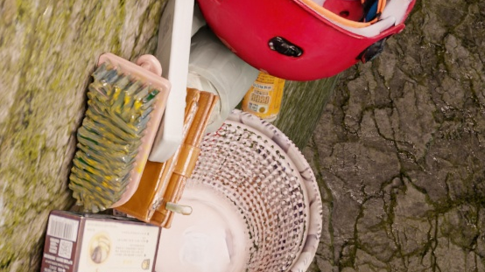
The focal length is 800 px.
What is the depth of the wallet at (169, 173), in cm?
74.6
